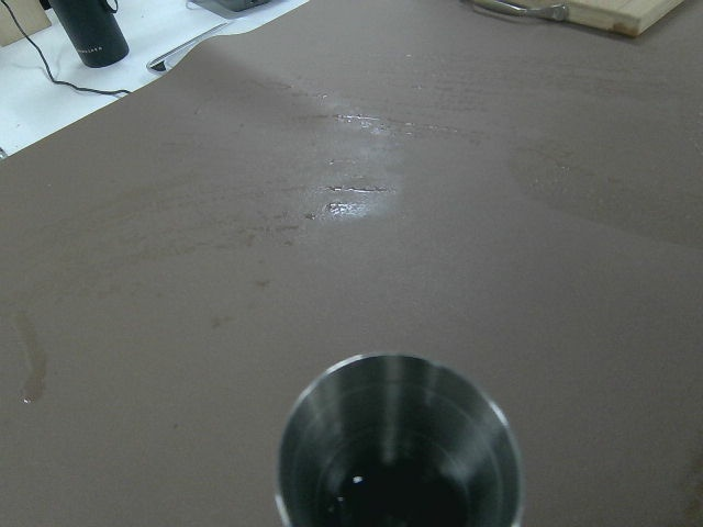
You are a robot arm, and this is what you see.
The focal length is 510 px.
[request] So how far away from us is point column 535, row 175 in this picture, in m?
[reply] It's about 0.312 meters away.
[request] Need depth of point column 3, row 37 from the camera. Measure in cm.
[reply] Roughly 85.9 centimeters.
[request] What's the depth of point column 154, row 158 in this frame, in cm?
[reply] It's about 38.3 centimeters away.
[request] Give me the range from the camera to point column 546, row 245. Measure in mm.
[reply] Depth: 275 millimeters.
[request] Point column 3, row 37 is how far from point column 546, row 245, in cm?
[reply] The distance is about 98.3 centimeters.
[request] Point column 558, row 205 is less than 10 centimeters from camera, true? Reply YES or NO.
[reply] NO.
